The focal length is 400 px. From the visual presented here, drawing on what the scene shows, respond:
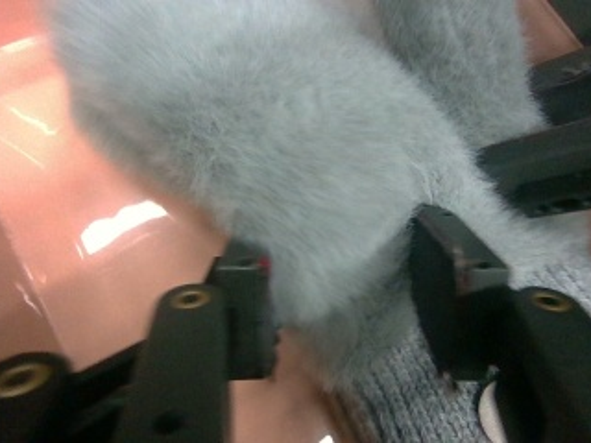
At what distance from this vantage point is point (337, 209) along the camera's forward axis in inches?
3.37

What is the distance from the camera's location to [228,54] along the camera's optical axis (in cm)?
8.8

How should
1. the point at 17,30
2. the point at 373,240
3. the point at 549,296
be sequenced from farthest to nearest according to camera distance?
the point at 17,30, the point at 373,240, the point at 549,296

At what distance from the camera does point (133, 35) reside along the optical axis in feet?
0.265

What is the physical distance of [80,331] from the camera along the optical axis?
0.141 metres

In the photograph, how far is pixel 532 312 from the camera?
0.059 metres

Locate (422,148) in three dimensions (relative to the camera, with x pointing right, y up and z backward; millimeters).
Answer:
(30, 17, -95)

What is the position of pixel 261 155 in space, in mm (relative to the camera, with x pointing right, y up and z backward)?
(-7, 14, -84)

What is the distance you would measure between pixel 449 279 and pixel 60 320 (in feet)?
0.439

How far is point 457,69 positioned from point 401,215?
0.038 meters

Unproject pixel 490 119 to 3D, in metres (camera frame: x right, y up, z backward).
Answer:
(0.048, 0.025, -0.097)

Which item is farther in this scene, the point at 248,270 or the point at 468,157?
the point at 468,157

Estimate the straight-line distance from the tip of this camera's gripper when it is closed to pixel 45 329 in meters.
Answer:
0.107

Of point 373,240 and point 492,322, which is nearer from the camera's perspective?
point 492,322

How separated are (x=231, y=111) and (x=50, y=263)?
0.104 meters

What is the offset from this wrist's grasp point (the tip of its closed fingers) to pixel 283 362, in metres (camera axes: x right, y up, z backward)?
(-0.018, -0.044, -0.032)

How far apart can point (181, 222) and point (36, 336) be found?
6.2 cm

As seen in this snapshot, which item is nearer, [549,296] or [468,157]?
[549,296]

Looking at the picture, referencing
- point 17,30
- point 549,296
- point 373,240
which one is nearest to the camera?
point 549,296

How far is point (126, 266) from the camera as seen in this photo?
14.9cm

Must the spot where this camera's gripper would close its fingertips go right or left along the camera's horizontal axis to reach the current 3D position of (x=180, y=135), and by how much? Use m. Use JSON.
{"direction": "left", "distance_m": 0.037}

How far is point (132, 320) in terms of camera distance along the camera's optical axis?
0.143 m

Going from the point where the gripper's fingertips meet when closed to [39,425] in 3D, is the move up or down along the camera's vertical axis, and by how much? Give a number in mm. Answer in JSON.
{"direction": "down", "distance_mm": 16}

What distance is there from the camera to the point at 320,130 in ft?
0.288

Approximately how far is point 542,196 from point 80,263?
0.486ft

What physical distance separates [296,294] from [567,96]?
84 millimetres

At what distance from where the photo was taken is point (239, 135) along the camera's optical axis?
8.4cm
